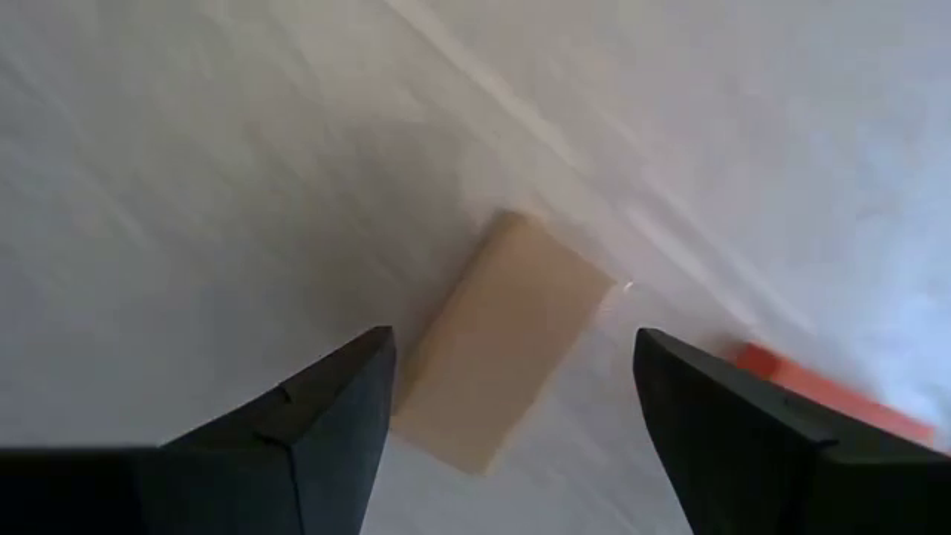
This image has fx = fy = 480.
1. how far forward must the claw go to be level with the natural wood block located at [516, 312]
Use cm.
About 1.4 cm
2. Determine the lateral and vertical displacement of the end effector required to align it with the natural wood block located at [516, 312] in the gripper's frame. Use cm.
Left: 0.0 cm, up: 0.3 cm
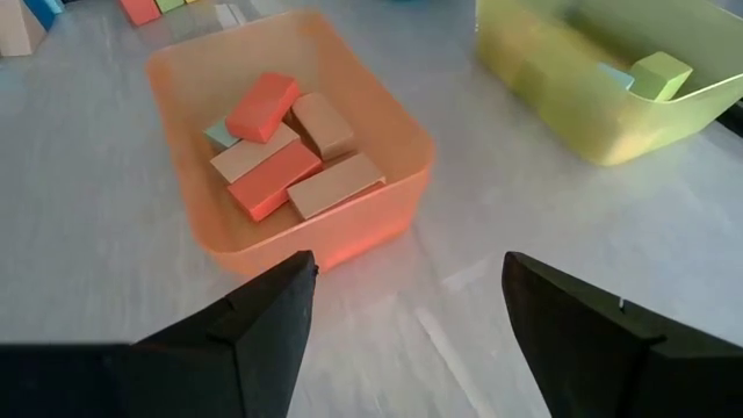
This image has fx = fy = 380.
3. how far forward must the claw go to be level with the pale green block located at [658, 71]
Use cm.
About 21.1 cm
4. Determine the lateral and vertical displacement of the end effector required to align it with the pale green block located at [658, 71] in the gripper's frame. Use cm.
Right: 20.9 cm, up: 5.3 cm
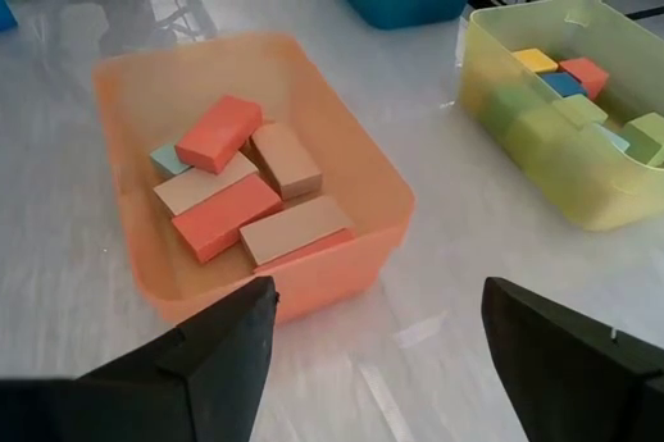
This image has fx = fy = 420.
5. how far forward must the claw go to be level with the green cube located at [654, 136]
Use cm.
About 20.3 cm
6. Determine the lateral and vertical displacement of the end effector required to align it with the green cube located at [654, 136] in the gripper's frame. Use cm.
Right: 21.5 cm, up: 1.6 cm
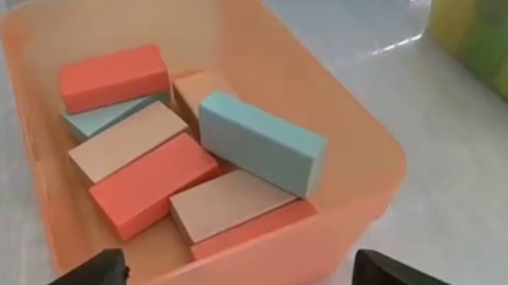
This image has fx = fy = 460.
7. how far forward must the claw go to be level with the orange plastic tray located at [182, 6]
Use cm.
About 19.4 cm
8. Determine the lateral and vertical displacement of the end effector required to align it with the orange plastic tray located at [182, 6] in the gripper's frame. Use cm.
Left: 1.7 cm, up: 6.6 cm
